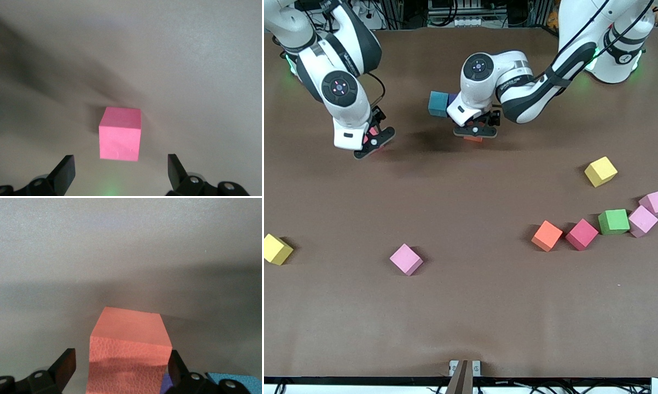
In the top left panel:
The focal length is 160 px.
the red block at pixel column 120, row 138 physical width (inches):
2.3
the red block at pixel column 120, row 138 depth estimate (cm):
22.2
